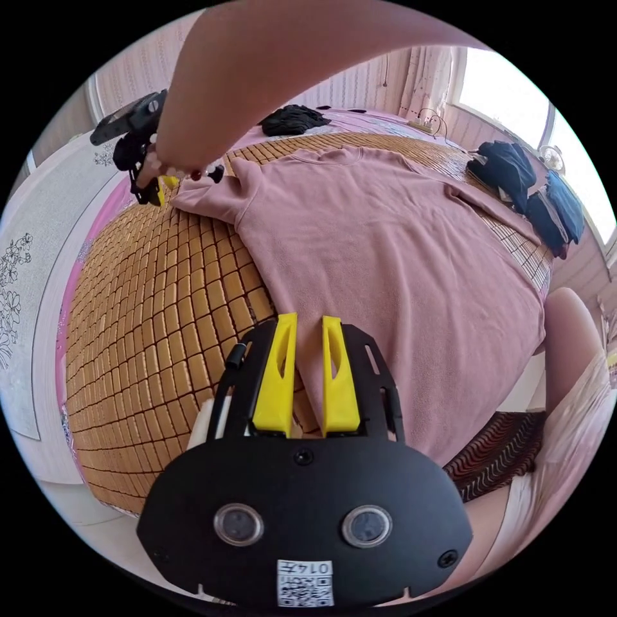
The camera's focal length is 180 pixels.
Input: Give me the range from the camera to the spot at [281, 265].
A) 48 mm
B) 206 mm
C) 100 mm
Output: B
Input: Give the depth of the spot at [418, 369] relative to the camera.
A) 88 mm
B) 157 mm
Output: B
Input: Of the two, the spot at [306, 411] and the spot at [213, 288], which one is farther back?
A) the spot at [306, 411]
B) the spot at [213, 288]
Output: B
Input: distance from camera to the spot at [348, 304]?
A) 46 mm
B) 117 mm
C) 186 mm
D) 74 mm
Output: C
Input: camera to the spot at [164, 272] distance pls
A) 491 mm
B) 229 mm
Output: B
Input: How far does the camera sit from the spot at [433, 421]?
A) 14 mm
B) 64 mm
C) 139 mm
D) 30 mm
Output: C
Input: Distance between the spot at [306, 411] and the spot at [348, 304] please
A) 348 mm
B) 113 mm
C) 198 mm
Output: B
